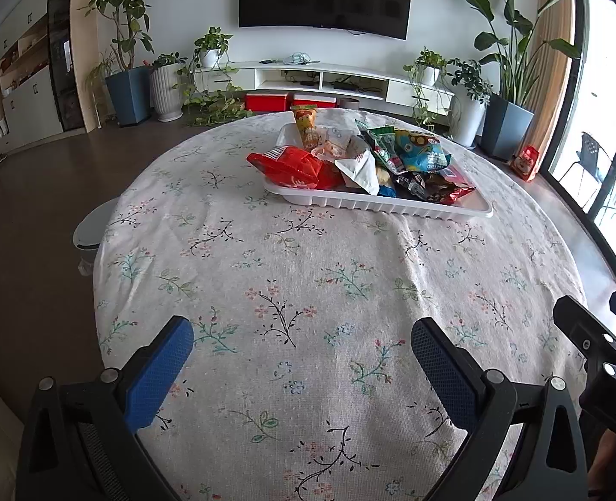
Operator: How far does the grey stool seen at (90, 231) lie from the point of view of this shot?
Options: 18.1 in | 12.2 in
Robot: 18.1 in
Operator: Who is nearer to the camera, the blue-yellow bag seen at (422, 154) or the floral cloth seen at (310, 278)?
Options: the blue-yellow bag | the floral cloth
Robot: the floral cloth
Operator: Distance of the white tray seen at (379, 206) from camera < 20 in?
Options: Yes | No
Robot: Yes
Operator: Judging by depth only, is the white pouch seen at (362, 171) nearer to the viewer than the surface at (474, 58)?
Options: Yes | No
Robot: Yes
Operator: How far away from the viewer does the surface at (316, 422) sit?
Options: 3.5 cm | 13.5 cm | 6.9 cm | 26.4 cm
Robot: 13.5 cm
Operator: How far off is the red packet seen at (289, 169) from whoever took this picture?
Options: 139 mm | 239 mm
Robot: 239 mm
